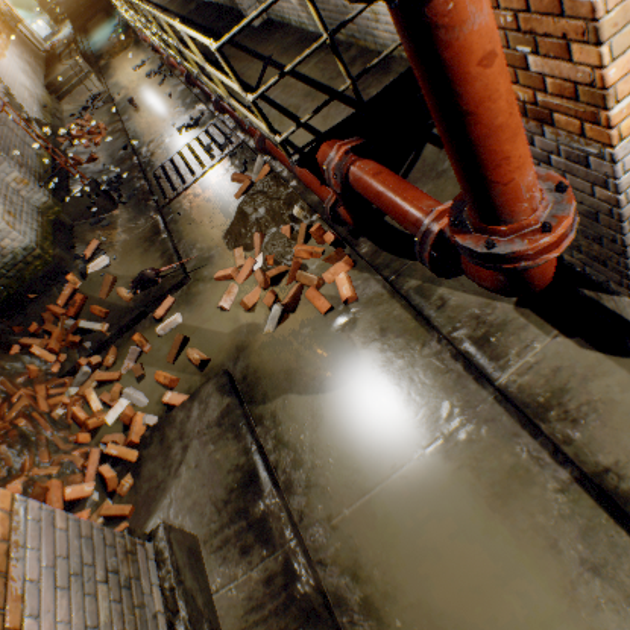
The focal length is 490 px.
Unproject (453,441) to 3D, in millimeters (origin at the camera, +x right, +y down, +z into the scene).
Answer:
(884, 794, 3440)

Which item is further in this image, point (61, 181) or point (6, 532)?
point (61, 181)

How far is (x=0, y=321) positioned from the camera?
6361 millimetres

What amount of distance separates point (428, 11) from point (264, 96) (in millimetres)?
4789

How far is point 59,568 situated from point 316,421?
6.53 ft

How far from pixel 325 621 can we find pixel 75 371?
166 inches

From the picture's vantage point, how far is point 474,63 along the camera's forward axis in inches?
45.9

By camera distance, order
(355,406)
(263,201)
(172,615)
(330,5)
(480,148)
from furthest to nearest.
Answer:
(263,201)
(330,5)
(355,406)
(172,615)
(480,148)

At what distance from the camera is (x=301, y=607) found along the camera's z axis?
3206 mm

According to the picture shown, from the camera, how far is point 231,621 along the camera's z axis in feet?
10.8

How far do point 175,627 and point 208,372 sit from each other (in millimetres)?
2218

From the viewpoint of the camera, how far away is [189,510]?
3855mm

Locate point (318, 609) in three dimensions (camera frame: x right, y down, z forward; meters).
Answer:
(-0.01, 1.72, 3.17)

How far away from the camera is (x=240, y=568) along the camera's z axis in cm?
348

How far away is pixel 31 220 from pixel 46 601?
18.6 ft

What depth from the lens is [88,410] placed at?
5386mm

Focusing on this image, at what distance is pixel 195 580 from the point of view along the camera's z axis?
3.35 m

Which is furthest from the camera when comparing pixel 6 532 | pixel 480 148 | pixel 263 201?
pixel 263 201

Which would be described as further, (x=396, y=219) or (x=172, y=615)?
(x=172, y=615)

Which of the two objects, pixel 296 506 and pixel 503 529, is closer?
pixel 503 529

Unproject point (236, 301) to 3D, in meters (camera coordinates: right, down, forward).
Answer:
(-0.87, -0.18, 5.21)

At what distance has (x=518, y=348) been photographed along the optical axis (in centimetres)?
341

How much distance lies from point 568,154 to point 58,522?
10.5 feet
